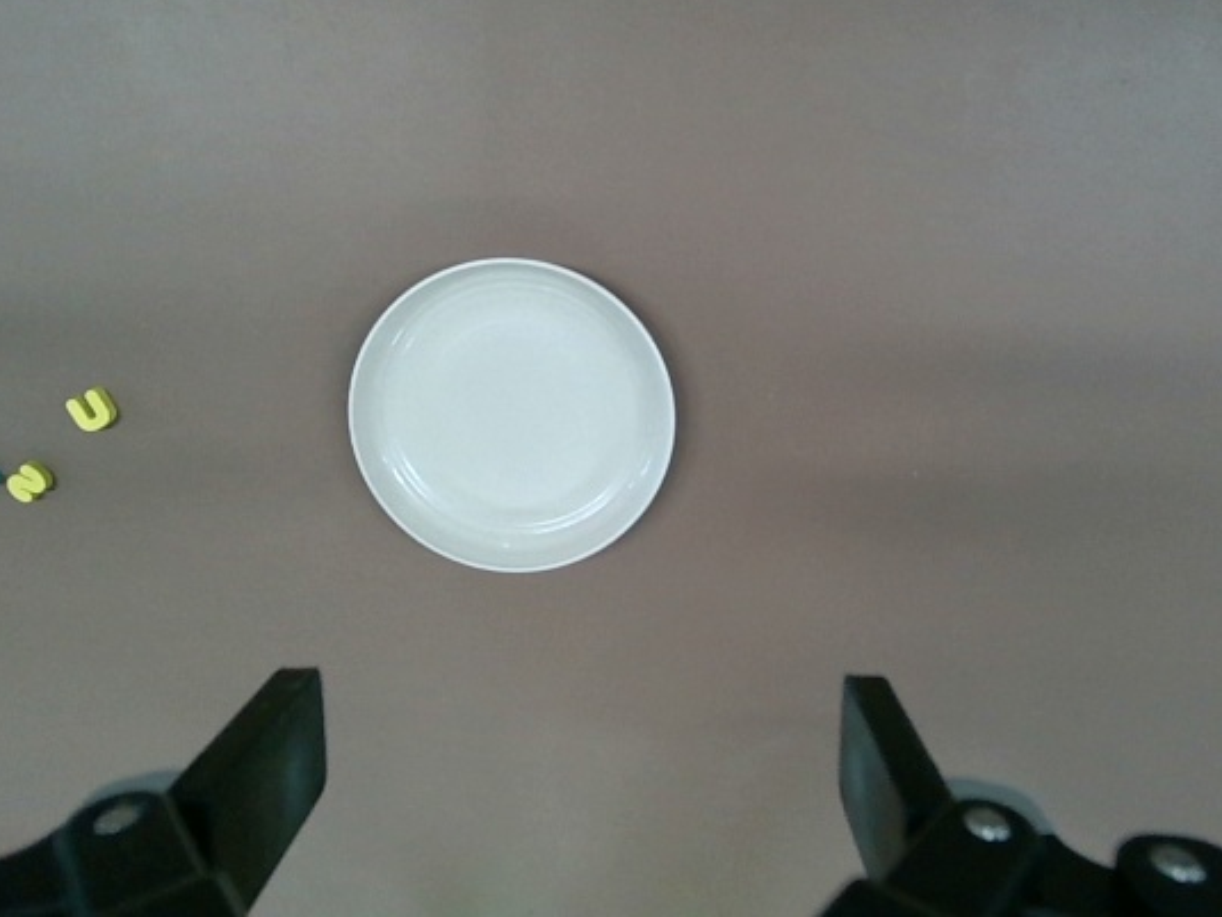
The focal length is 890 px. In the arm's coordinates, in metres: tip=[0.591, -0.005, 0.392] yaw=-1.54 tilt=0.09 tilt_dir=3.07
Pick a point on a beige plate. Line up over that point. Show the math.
Beige plate: pixel (511, 416)
Going straight down, the gripper lands at: (630, 345)
Offset right in the picture: about -0.076 m
Offset up in the picture: about -0.047 m
Picture right, in the arm's axes = (cos(yaw), sin(yaw)) = (cos(-1.54), sin(-1.54)) = (0.031, -1.000)
Picture up, in the arm's axes = (-sin(yaw), cos(yaw)) = (1.000, 0.031)
Move = offset right * picture right + offset up * picture up = -0.076 * (0.031, -1.000) + (-0.047) * (1.000, 0.031) = (-0.049, 0.075) m
Goal = tip + move = (0.591, -0.005) + (-0.049, 0.075) = (0.542, 0.070) m
Length of the move = sqrt((-0.049)^2 + 0.075^2) = 0.090 m
Lined up before moving (within 0.02 m)? 0.090 >= 0.02, so no
